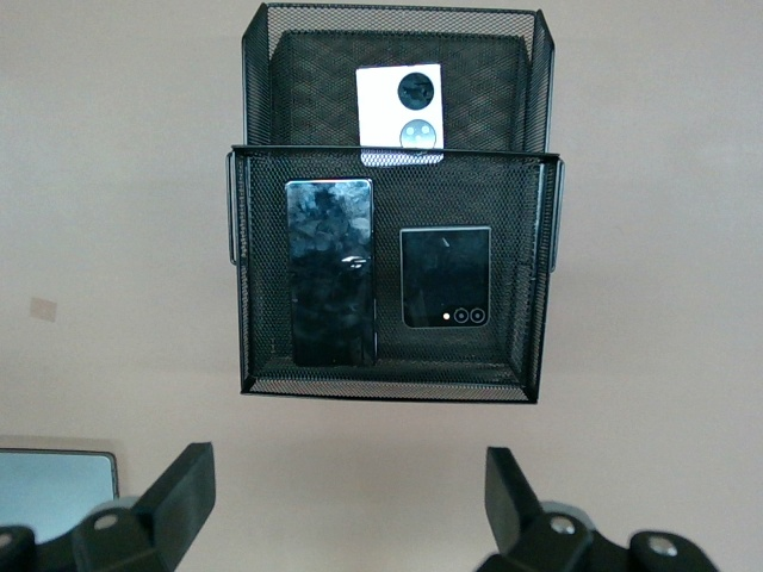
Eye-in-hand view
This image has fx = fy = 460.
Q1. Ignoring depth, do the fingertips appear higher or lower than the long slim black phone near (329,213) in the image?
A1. Lower.

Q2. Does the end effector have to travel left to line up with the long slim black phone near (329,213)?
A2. Yep.

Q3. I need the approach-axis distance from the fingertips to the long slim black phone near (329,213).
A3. Around 24.2 cm.

